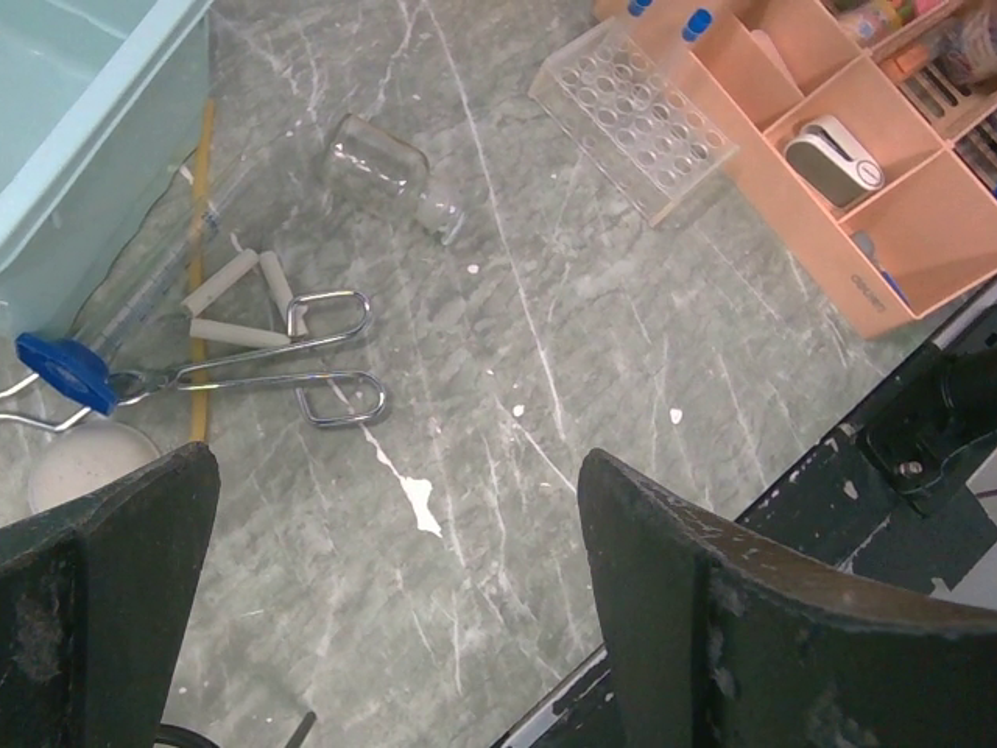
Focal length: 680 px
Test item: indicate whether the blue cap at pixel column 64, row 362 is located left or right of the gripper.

Left, judging by the image.

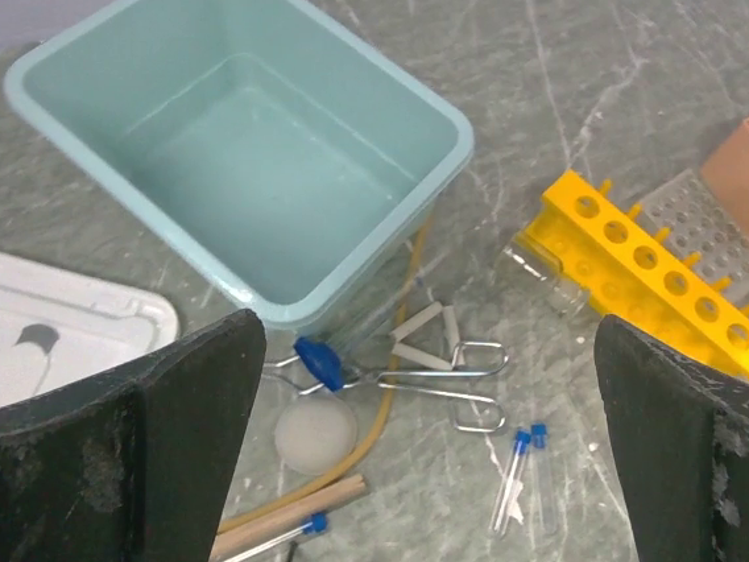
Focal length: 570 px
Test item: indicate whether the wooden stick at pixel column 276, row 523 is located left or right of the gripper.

Left, judging by the image.

